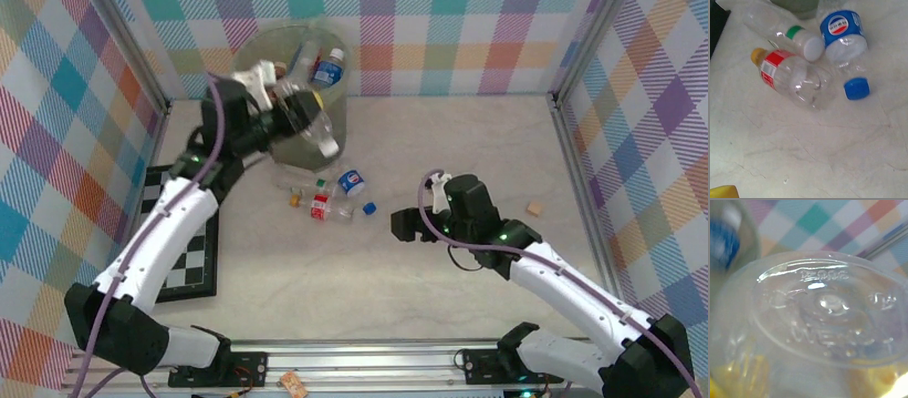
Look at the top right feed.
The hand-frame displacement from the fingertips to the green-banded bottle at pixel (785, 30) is 7 centimeters left, 5 centimeters up and 28 centimeters forward.
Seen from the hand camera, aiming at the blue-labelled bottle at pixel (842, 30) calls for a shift up.
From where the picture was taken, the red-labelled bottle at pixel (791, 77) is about 28 centimeters away.
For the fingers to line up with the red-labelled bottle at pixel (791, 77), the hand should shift 5 centimeters left.
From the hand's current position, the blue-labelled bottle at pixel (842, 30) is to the right.
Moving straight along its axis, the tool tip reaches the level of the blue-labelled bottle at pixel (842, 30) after 22 centimeters.
